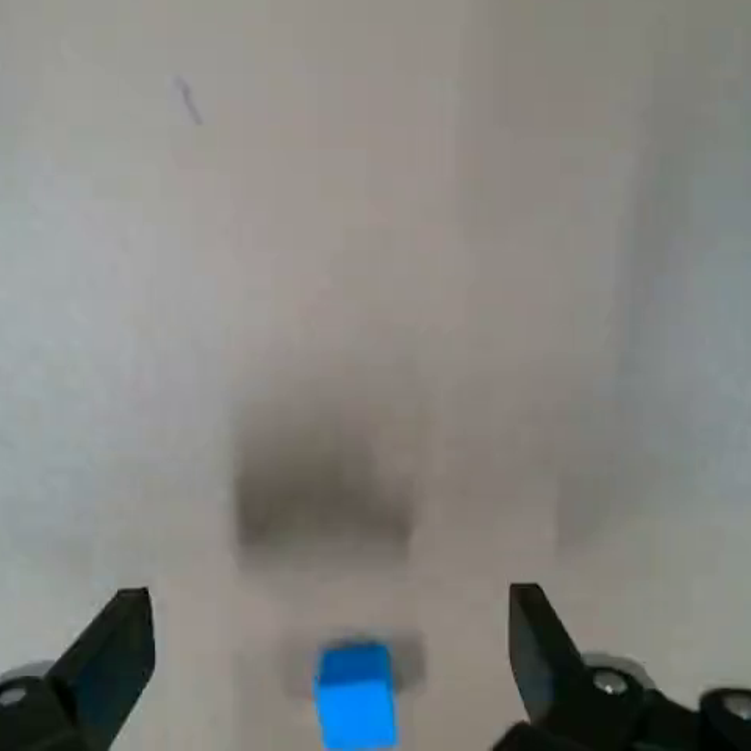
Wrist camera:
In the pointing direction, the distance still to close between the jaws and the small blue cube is 1.4 cm.
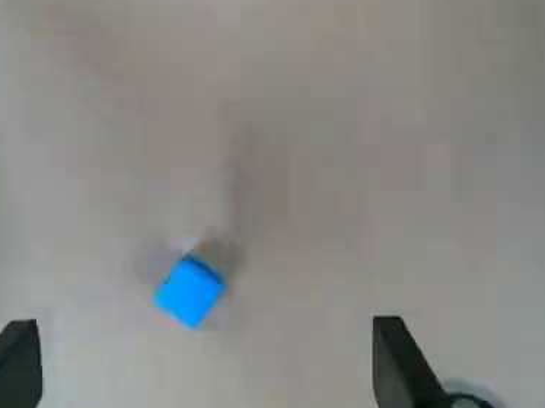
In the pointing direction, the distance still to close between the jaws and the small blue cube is 6.5 cm.
